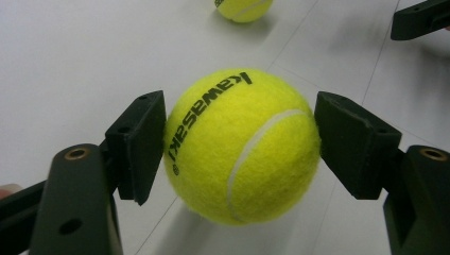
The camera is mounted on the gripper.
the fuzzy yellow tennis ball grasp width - 0.054 m
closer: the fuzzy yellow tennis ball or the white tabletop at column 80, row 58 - The fuzzy yellow tennis ball
